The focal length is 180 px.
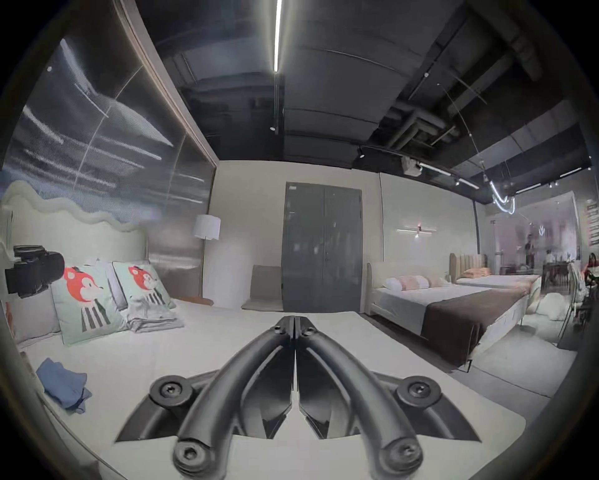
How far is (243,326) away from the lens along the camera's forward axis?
3.146ft

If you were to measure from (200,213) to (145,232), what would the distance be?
140.9cm

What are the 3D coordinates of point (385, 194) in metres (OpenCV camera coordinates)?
(1.731, -0.945, 3.237)

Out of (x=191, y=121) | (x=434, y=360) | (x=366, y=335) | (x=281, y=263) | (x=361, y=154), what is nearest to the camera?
(x=366, y=335)

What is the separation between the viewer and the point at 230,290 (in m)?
2.770

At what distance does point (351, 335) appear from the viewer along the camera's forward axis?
2.971ft

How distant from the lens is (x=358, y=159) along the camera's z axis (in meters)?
3.299

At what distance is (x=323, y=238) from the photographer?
3.054 meters

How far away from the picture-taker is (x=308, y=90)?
5.023 feet

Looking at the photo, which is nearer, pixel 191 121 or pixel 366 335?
pixel 366 335

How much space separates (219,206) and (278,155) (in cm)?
147.4

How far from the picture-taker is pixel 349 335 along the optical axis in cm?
90.4

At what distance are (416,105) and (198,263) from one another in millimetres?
4635

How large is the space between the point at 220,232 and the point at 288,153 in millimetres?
1839

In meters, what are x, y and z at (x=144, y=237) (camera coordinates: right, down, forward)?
(-1.475, -0.036, 1.263)

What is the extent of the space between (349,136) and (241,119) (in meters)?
2.306

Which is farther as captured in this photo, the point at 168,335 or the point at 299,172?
the point at 299,172

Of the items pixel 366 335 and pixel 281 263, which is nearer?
pixel 366 335

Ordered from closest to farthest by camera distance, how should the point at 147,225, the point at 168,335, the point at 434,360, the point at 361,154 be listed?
the point at 168,335
the point at 434,360
the point at 147,225
the point at 361,154

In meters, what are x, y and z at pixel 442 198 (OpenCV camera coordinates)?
(3.556, -1.065, 3.400)

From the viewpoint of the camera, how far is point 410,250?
3.149 meters

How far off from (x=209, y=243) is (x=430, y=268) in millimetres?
4263

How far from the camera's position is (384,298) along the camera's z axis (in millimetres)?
2439
